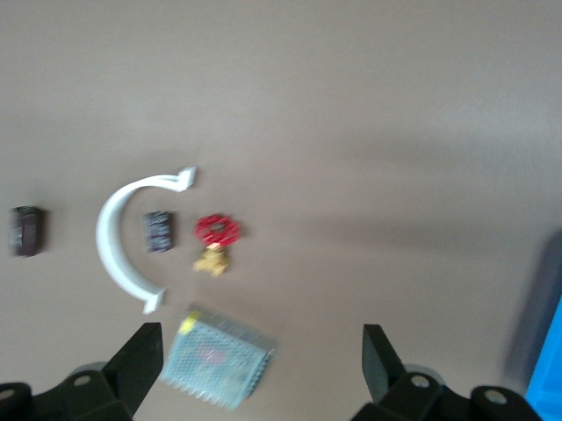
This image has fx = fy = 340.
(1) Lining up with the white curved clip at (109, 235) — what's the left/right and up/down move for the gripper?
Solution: left 21.3 cm, up 1.1 cm
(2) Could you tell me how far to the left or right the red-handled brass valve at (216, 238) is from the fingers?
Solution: left 6.7 cm
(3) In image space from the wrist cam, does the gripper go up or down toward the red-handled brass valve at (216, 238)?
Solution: up
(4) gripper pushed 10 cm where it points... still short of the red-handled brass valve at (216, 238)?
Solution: yes
